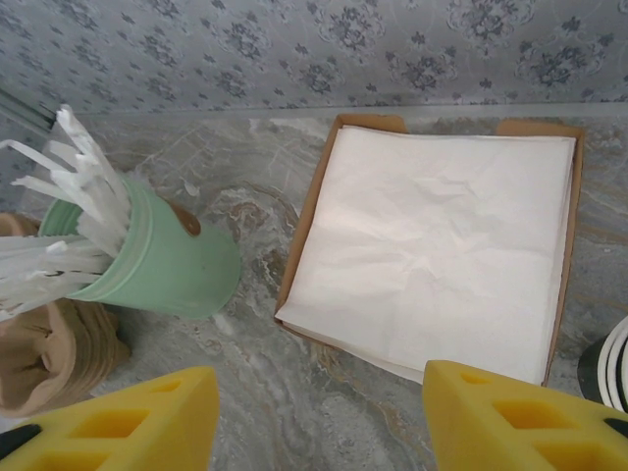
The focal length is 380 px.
Which way should I slide the picture under the crop box to centre the napkin tray @ (442,246), left or right?
Answer:
left
Would the mint cup @ (148,259) mostly fit inside a crop of the image's right half?
Answer:
no
Scanning the camera image from right to left, does the mint cup @ (148,259) show up earlier than the gripper?
Answer:
no
Where would the napkin tray @ (442,246) land, bottom or top, once the image is given a quarter-turn clockwise?
Answer:
bottom
